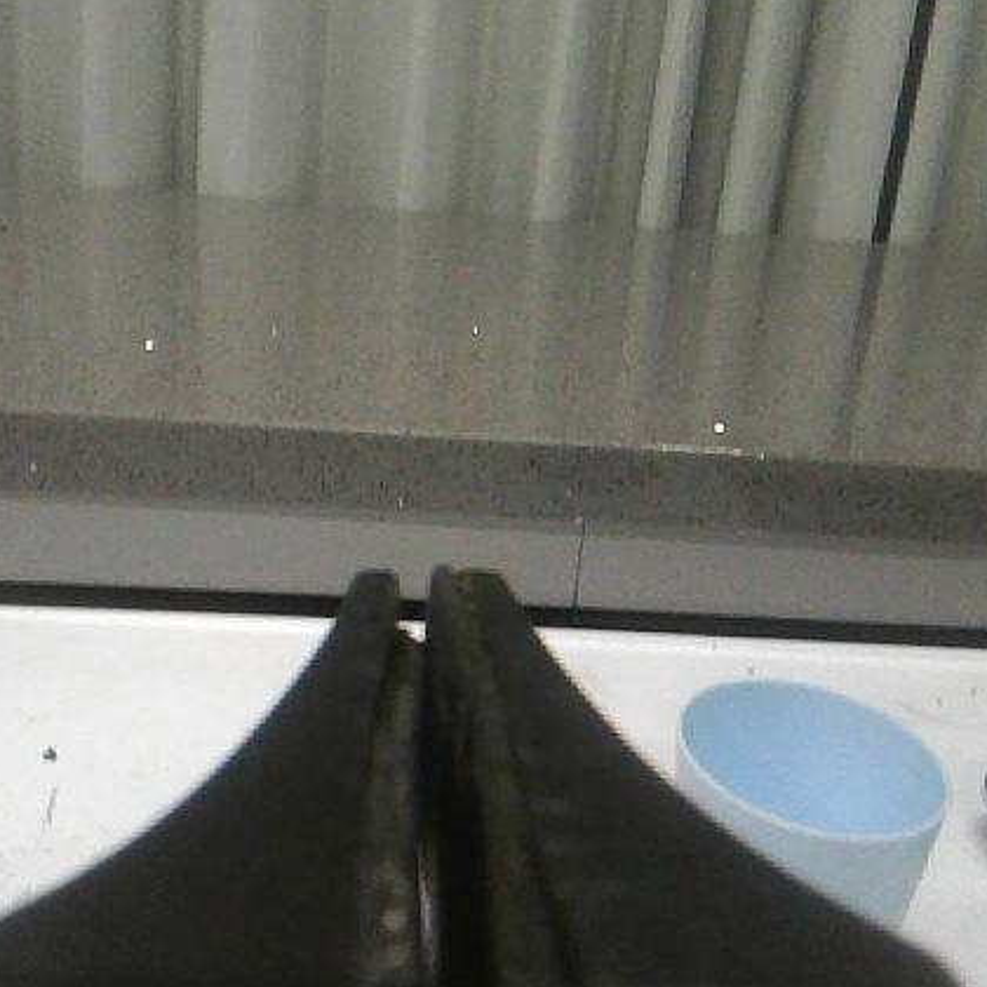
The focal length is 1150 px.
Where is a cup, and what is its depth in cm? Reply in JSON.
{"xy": [826, 786], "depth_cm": 36.8}
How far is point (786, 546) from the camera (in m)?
0.554
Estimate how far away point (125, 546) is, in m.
0.543
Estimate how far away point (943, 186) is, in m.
1.121
